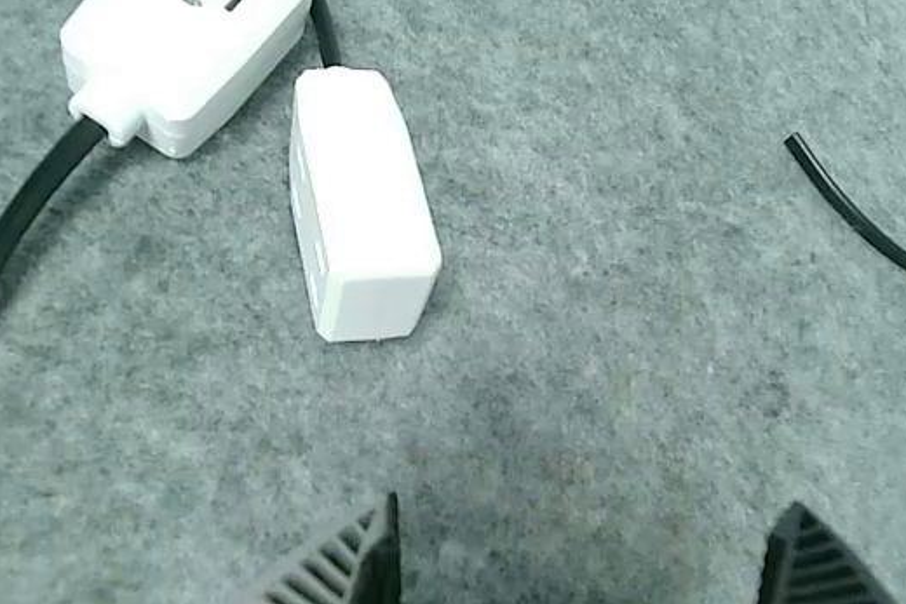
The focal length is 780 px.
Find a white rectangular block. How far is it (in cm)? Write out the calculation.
Pixel: (359, 209)
Edge pixels: (335, 67), (387, 338)
Size in pixels = √((387 − 335)² + (338 − 67)²) = 276 px
Actual size ≈ 5.5 cm
Depth = focal length × actual size / size in pixels = 780 × 5.5 / 276 = 15.5 cm
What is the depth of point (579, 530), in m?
0.177
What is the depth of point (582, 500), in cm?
18.0
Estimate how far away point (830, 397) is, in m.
0.224
